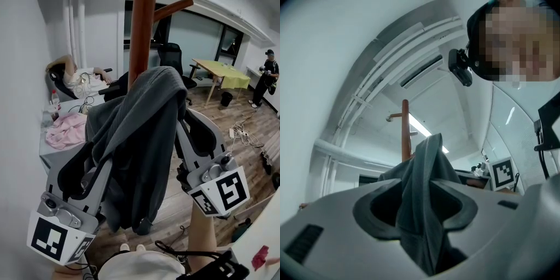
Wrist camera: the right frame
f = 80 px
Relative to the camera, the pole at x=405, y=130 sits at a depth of 0.30 metres.
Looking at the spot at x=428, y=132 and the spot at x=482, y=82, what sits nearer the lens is the spot at x=482, y=82.
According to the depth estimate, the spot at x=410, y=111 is 2.18 metres from the camera.
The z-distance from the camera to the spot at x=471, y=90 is 1.85 metres.
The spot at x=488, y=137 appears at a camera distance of 2.23 metres.
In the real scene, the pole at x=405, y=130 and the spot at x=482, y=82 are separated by 2.05 metres, point to point.
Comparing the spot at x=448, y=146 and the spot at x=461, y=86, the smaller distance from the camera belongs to the spot at x=461, y=86.
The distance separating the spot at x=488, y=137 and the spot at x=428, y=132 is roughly 1.97 metres.
